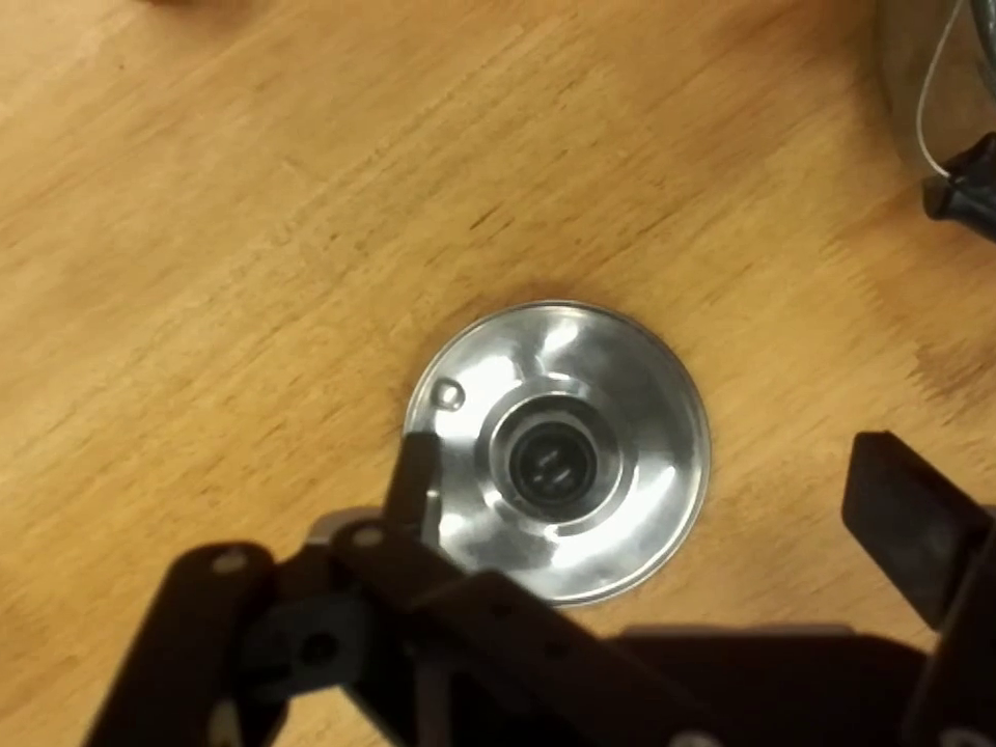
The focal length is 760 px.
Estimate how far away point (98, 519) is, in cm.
24.9
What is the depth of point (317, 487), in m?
0.246
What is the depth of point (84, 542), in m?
0.249
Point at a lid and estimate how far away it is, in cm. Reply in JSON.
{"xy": [555, 400], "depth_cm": 22.8}
